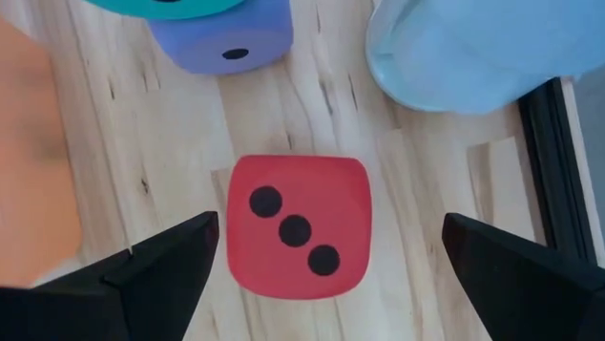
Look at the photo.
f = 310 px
| deeper of the spot at pixel (279, 179) and the spot at pixel (173, 251) | the spot at pixel (279, 179) |
| Euclidean the spot at pixel (297, 215)–the spot at pixel (448, 176) | 147 mm |
| the spot at pixel (279, 179)–the spot at pixel (173, 251) distance | 90 mm |
| depth at the spot at pixel (492, 148) | 247 mm |
| measured depth of the spot at pixel (179, 257) | 80 mm |
| closest to lens, the spot at pixel (448, 176) or the spot at pixel (297, 215) | the spot at pixel (297, 215) |
| estimated 3D distance, the spot at pixel (368, 233) to the spot at pixel (492, 148) | 150 mm |
| camera depth of the spot at pixel (368, 233) | 167 mm |
